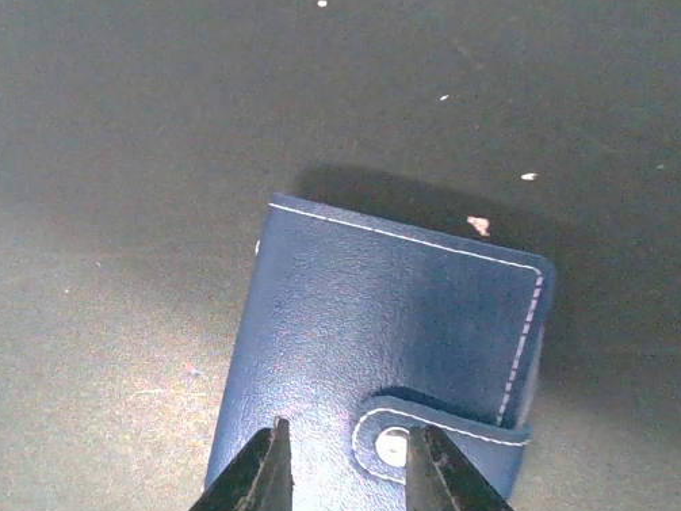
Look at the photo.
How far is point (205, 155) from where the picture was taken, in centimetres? about 16.8 centimetres
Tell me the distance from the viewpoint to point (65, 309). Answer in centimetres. about 18.0 centimetres
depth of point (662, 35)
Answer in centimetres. about 13.6 centimetres
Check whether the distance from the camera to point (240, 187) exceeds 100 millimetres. yes
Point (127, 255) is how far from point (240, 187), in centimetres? about 4.6 centimetres
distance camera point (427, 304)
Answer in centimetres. about 12.8 centimetres
